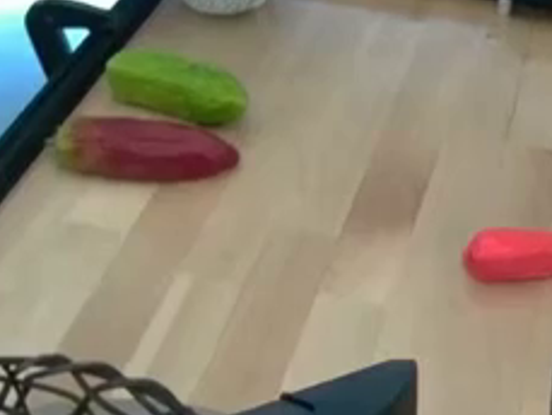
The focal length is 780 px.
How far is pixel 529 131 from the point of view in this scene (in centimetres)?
62.3

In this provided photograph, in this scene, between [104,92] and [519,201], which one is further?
[104,92]

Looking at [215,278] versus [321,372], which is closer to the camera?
[321,372]

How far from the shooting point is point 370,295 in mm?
515

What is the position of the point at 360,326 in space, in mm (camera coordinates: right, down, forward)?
(55, 77, 498)

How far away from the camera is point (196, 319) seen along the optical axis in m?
0.513

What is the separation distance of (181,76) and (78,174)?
4.23 inches

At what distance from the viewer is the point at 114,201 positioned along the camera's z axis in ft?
1.960

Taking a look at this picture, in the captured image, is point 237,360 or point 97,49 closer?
point 237,360

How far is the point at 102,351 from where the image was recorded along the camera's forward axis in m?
0.503

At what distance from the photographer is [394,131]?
2.080 feet

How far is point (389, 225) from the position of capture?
0.559 m

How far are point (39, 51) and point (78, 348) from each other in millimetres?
314

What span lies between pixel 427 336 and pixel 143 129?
25.8 centimetres

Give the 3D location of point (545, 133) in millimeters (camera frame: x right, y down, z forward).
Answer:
(222, -61, 622)

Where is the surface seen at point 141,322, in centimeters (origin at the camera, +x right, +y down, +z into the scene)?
(-8.3, 7.4, 51.5)

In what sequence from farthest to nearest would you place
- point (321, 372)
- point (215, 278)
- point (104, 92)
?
point (104, 92)
point (215, 278)
point (321, 372)

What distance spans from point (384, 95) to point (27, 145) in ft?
0.929

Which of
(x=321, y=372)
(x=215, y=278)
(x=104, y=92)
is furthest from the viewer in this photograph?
(x=104, y=92)

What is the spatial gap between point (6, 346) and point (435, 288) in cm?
27.3

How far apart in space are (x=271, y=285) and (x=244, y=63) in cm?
26.1

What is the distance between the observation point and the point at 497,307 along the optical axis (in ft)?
1.635

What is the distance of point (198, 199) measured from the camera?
59.1 centimetres
